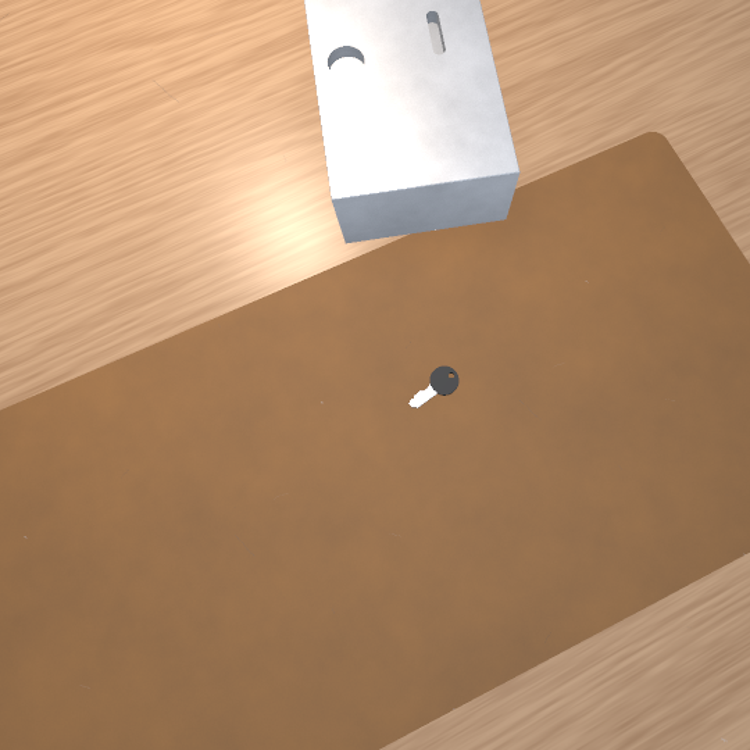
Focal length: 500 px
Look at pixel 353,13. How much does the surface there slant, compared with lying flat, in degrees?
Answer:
Approximately 0 degrees.
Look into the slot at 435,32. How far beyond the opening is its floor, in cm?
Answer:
Approximately 0.9 centimeters.
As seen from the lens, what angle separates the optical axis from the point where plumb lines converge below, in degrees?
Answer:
Approximately 14 degrees.
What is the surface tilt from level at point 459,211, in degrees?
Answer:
Approximately 90 degrees.
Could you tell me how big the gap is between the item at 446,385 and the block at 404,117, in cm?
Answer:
Approximately 10.1 centimeters.
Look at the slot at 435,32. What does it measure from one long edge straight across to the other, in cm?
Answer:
Approximately 0.8 centimeters.
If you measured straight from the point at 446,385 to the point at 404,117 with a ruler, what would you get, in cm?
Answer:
Approximately 17.2 centimeters.
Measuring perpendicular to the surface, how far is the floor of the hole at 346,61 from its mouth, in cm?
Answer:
Approximately 0.9 centimeters.
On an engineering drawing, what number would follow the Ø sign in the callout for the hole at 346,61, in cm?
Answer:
Approximately 2.4 centimeters.
